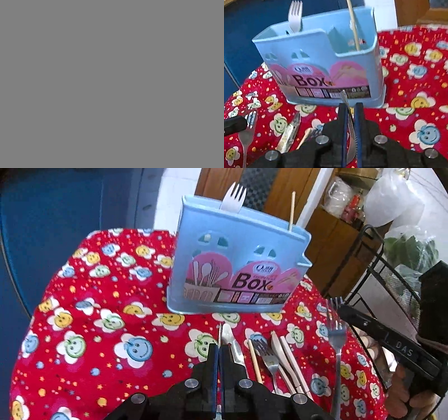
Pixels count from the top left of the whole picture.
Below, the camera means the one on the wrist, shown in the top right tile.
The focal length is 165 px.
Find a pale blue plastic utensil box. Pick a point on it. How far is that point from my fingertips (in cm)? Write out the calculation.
Where the fingertips would meet: pixel (350, 111), depth ≈ 12.9 cm
Pale blue plastic utensil box: pixel (321, 64), depth ≈ 21.1 cm
Forward = object depth - fingertip depth = 21.1 - 12.9 = 8.2 cm
Right of the fingertips ≈ -3.6 cm
Down from the fingertips ≈ -3.8 cm
Straight-line distance = √(forward² + right² + down²) = √(8.2² + (-3.6)² + (-3.8)²) = 9.7 cm
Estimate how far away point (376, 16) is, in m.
1.488
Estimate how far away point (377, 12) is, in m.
1.454
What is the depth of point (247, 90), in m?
0.379
